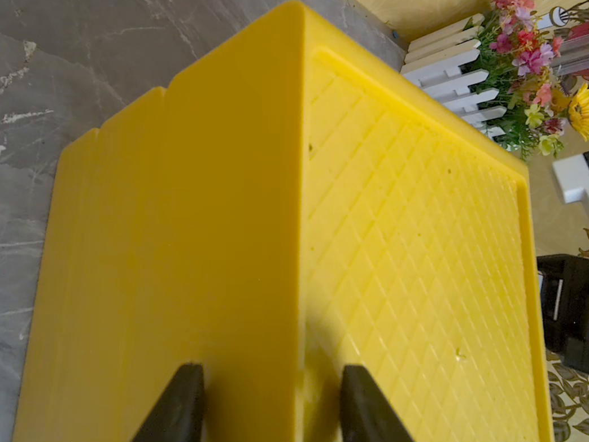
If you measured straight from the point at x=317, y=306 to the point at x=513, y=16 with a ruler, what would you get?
They're about 557 millimeters apart.

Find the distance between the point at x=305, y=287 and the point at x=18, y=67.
About 254 millimeters, straight-line.

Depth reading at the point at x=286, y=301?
80 millimeters.

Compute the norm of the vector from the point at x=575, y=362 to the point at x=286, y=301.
~273 millimeters

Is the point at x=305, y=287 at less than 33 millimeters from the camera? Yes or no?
no

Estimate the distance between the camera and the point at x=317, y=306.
I'd estimate 87 millimeters.

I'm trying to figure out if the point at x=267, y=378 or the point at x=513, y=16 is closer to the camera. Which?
The point at x=267, y=378 is nearer.

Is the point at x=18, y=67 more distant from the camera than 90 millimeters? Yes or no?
yes

